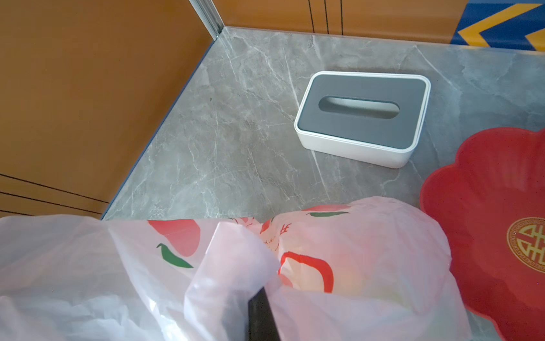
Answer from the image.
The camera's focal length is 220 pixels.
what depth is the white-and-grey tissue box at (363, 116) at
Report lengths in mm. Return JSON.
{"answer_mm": 358}
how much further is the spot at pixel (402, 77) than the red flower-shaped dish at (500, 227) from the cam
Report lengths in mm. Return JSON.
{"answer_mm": 48}
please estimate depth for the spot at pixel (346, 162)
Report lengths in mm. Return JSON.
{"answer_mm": 402}
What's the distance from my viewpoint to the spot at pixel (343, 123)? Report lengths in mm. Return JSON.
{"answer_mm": 363}
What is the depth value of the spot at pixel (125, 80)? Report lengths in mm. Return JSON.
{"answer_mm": 533}
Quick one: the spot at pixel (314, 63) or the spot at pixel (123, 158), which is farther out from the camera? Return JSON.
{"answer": "spot at pixel (123, 158)"}
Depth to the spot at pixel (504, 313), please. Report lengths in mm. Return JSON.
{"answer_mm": 266}
